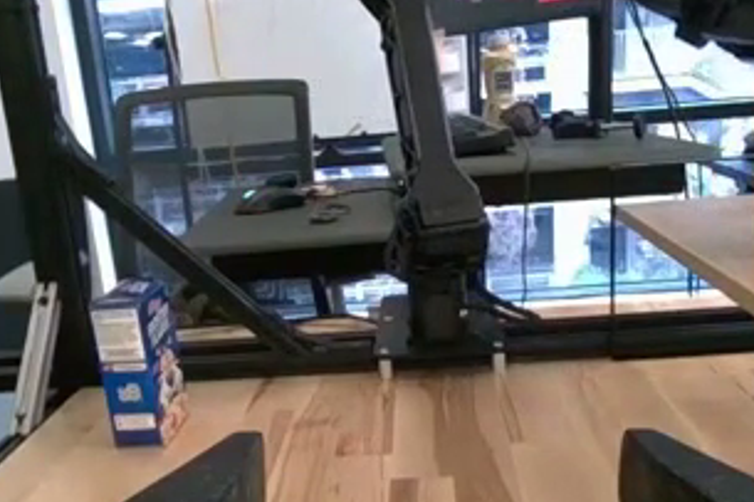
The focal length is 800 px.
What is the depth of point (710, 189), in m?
1.14
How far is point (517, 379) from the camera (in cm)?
73.7
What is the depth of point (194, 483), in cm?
8.8
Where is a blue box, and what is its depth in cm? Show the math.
Pixel: (132, 315)
Opposite edges: (127, 280), (153, 444)
Size in the image = sqrt((153 - 127)^2 + (444 - 280)^2) = 166 px
True size ≈ 13.4 cm
Distance from the camera = focal length * true size / size in the image = 800 * 13.4 / 166 = 64.6 cm
